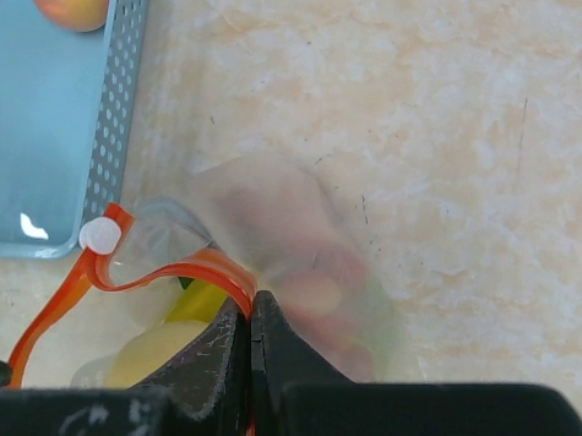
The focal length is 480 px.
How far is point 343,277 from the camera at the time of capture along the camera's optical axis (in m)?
0.391

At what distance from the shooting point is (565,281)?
0.386m

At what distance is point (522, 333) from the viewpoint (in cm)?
37.9

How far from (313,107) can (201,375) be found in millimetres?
364

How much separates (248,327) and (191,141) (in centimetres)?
32.8

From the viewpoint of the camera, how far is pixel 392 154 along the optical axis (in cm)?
41.0

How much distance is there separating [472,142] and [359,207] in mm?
110

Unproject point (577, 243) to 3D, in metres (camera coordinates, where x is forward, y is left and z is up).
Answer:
(0.392, -0.228, -0.020)

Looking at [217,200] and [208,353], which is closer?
[208,353]

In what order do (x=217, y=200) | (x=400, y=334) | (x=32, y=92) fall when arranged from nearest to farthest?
(x=400, y=334) → (x=217, y=200) → (x=32, y=92)

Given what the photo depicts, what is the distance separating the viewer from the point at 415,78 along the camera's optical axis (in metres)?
0.423

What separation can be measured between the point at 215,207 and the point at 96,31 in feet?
0.673

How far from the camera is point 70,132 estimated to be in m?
0.419

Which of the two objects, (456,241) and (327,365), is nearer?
(327,365)

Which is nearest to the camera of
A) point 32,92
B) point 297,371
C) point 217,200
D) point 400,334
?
point 297,371

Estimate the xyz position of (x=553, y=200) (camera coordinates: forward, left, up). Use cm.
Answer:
(39.9, -21.2, 1.4)

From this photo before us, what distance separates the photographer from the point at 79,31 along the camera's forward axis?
0.415 meters

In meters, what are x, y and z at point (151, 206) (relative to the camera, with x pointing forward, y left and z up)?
(0.402, 0.119, 0.010)

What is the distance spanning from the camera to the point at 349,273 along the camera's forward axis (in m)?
0.391

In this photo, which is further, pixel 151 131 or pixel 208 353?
pixel 151 131

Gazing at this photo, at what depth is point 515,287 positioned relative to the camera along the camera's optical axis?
1.266ft

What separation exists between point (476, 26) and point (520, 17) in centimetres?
3.9

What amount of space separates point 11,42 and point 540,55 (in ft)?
1.570
